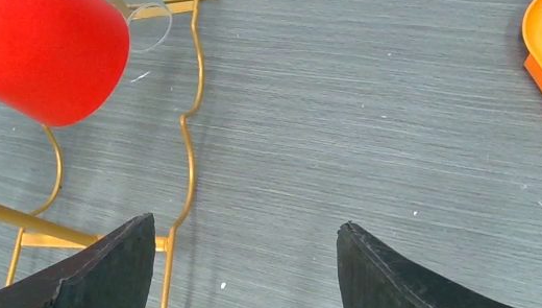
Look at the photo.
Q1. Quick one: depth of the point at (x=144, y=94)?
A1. Approximately 0.477 metres.

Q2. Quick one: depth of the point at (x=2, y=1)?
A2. Approximately 0.195 metres.

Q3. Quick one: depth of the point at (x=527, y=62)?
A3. Approximately 0.388 metres.

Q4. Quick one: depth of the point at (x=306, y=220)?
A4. Approximately 0.393 metres.

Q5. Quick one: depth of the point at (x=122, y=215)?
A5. Approximately 0.431 metres.

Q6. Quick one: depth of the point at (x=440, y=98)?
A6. Approximately 0.410 metres.

